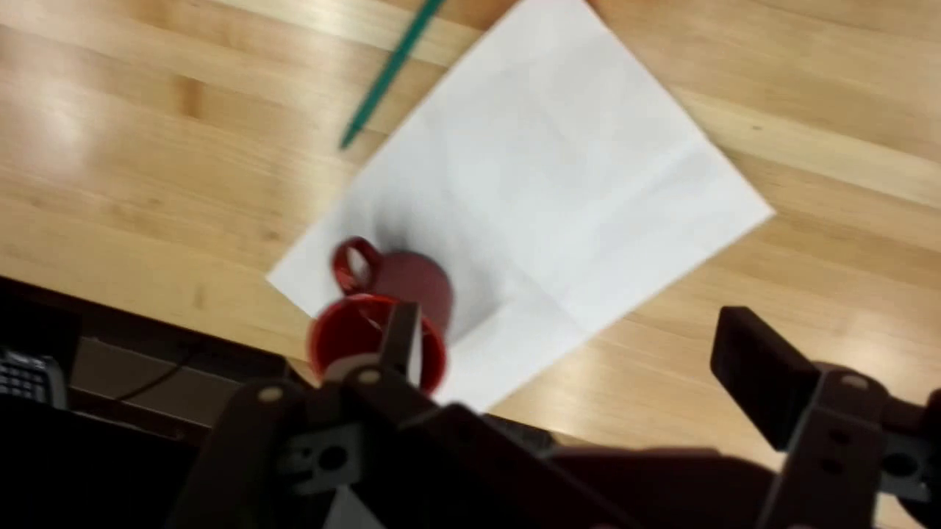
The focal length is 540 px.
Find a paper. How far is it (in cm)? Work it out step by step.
Location: (547, 178)
Edge pixels: (406, 119), (599, 330)
Apparent size = sqrt((599 - 406)^2 + (330 - 119)^2) = 286 px
Real size: about 21.1 cm
Depth = focal length * real size / apparent size = 540 * 21.1 / 286 = 39.8 cm
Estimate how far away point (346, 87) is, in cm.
35.6
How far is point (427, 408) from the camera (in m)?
0.100
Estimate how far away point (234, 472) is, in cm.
8.5
